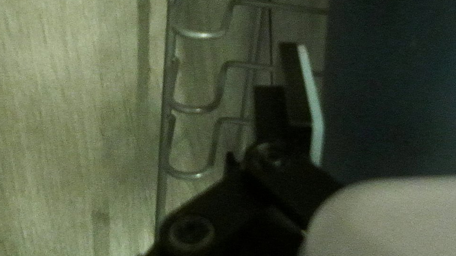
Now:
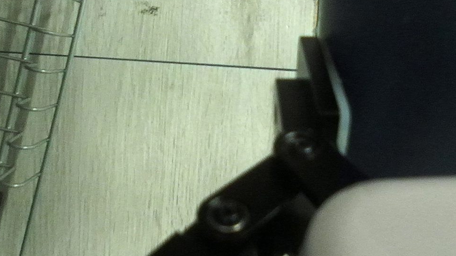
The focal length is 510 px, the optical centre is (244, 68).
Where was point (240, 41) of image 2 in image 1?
out of view
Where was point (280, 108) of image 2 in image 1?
on the gripper
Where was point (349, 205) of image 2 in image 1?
on the gripper
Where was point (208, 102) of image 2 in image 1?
out of view
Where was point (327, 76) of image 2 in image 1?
on the gripper
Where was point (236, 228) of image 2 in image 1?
on the gripper
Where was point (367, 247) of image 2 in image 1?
on the gripper
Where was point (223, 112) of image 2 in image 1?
out of view
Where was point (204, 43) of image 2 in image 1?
out of view
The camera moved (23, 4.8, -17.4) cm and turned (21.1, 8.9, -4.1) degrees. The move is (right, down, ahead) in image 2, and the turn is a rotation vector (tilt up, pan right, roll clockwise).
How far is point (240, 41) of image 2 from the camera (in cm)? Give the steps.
Same point in image 1: out of view, so can't triangulate
Depth by eye ≈ 40.7 cm
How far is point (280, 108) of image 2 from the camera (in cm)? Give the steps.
Same point in image 1: it moves with the camera, so can't triangulate
Depth by eye ≈ 12.9 cm
